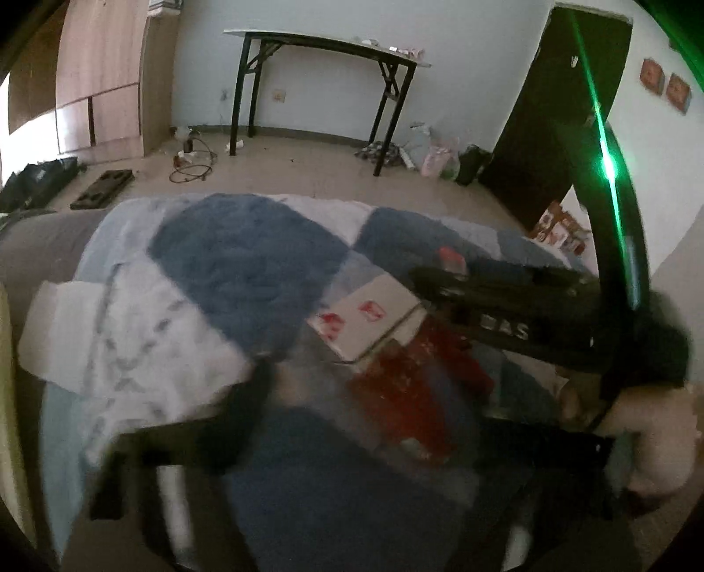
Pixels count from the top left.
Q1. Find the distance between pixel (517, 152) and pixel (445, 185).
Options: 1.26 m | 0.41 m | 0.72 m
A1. 0.72 m

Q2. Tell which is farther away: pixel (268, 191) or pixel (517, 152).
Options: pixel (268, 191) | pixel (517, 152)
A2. pixel (517, 152)

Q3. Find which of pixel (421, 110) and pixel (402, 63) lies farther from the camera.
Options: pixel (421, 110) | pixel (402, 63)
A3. pixel (421, 110)

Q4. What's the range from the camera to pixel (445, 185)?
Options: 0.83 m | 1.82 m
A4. 1.82 m

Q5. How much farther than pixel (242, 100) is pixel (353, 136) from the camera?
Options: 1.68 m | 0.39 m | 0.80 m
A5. 0.39 m

